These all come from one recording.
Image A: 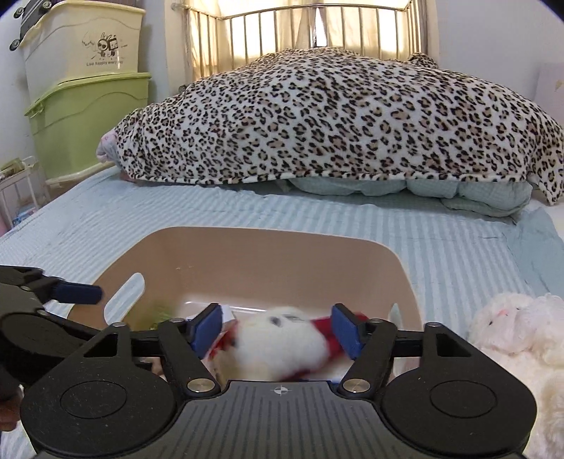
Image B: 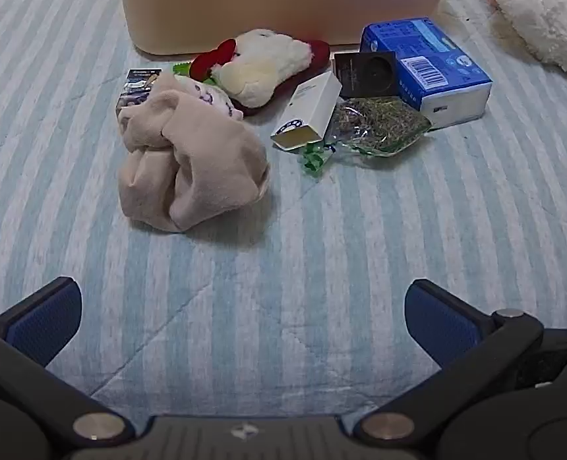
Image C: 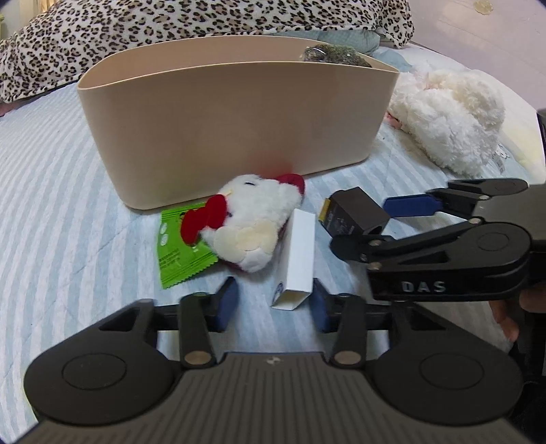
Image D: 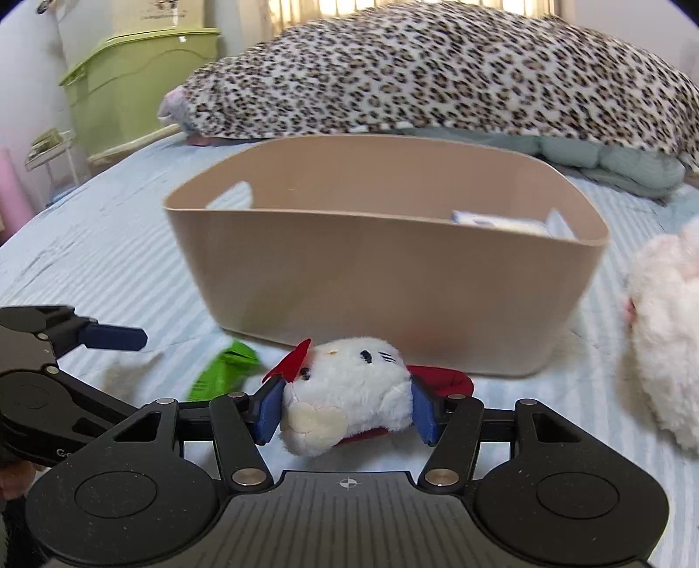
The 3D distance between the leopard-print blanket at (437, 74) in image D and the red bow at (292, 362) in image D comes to 626 millimeters.
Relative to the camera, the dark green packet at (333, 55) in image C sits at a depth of 202 millimeters.
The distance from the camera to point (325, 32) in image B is 381 millimeters.
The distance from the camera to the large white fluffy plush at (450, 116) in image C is 234 millimeters.
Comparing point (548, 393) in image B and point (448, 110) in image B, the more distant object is point (448, 110) in image B.
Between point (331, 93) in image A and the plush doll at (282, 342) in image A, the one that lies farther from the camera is point (331, 93) in image A.
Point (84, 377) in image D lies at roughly 220 millimeters from the camera.
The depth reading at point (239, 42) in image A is 1529 millimeters.
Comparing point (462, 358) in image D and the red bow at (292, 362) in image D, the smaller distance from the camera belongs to the red bow at (292, 362) in image D.
